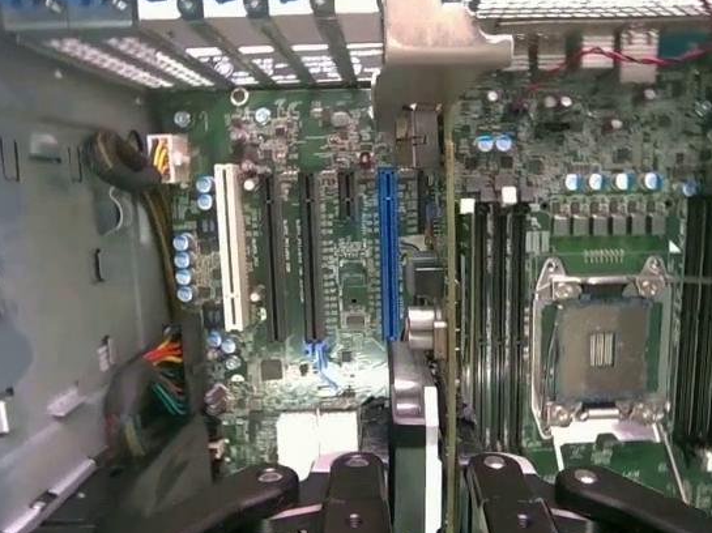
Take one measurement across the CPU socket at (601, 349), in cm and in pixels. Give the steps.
Actual span ≈ 8.0 cm
Opposite edges: (600, 275), (602, 419)
Span in pixels = √((602 − 600)² + (419 − 275)²) = 144 px
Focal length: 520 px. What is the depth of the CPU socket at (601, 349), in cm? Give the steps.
Distance from the camera = focal length × actual span ÷ span in pixels = 520 × 8.0 ÷ 144 = 28.9 cm
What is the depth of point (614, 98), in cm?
26.4
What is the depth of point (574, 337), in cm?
28.0
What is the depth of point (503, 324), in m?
0.279
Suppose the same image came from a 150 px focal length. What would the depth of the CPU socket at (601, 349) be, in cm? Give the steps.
Distance from the camera = focal length × actual span ÷ span in pixels = 150 × 8.0 ÷ 144 = 8.3 cm
